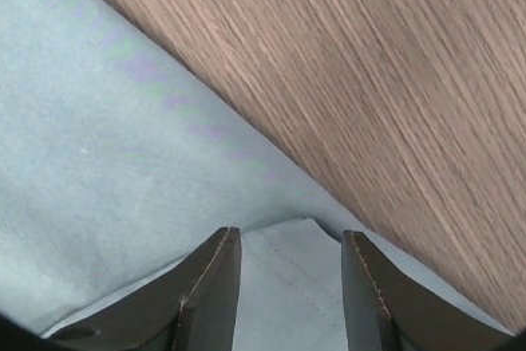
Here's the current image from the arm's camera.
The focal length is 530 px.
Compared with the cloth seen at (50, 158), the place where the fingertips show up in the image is lower.
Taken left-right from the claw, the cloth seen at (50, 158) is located 8.5 centimetres left.
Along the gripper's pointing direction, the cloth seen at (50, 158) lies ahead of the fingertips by 4.1 centimetres.
